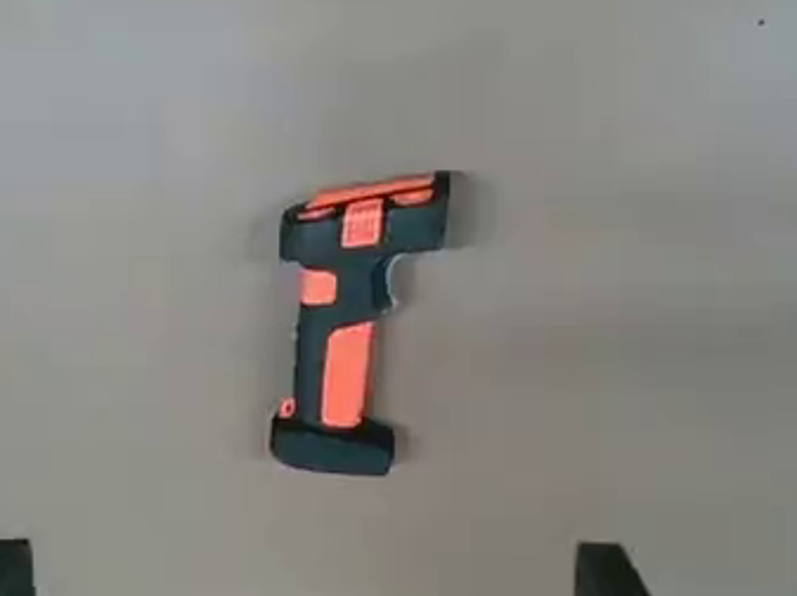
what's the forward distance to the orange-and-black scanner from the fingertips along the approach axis about 0.393 m
